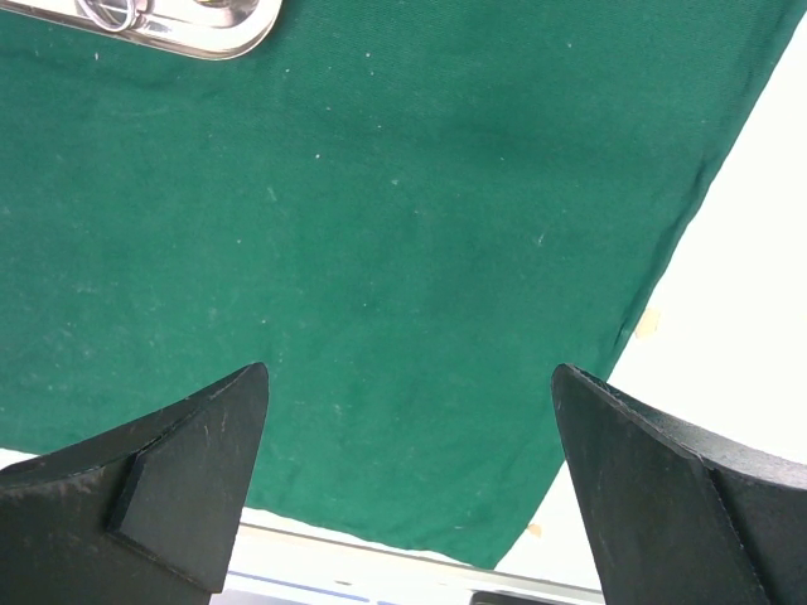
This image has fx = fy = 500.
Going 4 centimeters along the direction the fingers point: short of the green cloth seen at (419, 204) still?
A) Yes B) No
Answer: A
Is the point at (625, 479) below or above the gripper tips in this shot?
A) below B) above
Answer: A
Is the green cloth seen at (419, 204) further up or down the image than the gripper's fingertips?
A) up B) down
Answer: A
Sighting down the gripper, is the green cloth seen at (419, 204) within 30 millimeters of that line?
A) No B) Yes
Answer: B
